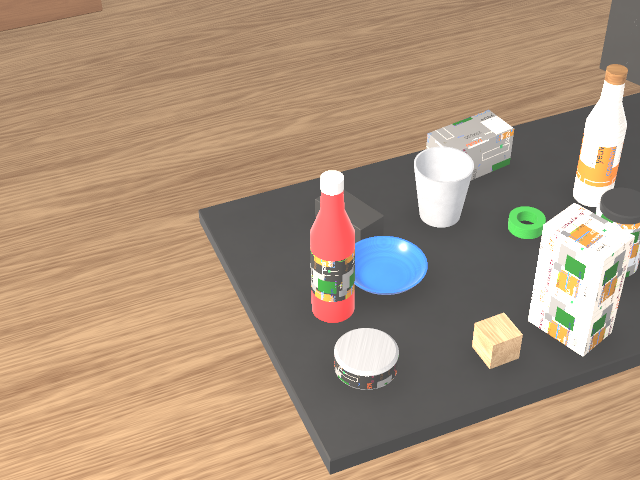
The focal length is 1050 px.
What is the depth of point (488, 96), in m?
3.017
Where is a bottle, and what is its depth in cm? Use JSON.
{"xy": [332, 253], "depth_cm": 137.5}
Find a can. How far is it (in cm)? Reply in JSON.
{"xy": [366, 358], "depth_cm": 136.1}
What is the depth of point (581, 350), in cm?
140.0
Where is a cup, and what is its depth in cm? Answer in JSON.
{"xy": [442, 195], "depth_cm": 155.6}
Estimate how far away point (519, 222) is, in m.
1.587
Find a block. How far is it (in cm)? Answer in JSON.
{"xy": [497, 340], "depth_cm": 136.7}
